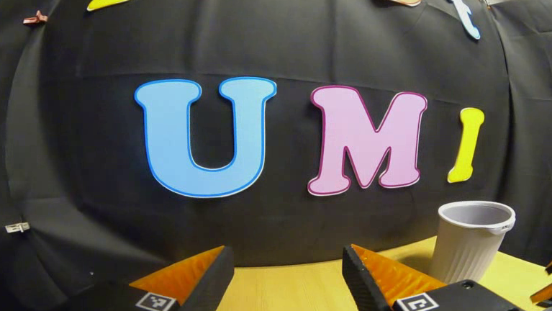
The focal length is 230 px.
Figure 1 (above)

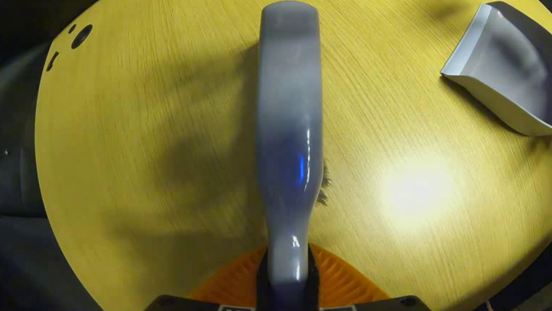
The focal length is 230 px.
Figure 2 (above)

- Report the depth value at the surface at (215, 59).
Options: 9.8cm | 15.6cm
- 15.6cm
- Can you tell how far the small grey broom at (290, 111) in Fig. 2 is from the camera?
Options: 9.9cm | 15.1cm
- 9.9cm
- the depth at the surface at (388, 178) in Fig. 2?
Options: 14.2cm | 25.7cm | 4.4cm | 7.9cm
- 14.2cm
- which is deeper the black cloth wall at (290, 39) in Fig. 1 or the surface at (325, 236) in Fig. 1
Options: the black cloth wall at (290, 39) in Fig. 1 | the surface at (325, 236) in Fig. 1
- the surface at (325, 236) in Fig. 1
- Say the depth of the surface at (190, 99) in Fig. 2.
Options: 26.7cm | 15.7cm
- 15.7cm
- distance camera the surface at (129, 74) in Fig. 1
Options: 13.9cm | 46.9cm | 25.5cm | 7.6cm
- 46.9cm
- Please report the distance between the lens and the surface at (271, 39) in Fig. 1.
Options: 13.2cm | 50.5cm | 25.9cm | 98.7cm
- 50.5cm
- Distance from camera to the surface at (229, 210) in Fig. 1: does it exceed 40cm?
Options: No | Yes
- Yes
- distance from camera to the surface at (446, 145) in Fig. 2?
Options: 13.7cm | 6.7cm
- 13.7cm
